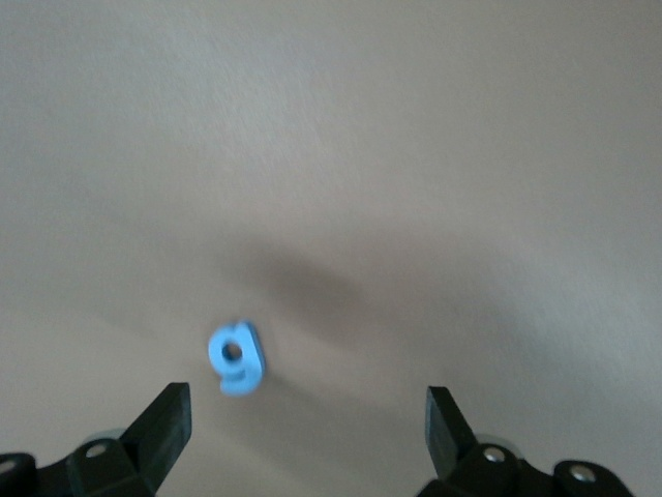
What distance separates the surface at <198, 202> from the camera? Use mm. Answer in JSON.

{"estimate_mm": 195}

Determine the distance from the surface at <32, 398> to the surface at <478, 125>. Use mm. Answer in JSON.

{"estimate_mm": 267}

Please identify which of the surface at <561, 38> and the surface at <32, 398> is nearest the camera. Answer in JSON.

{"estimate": "surface at <561, 38>"}

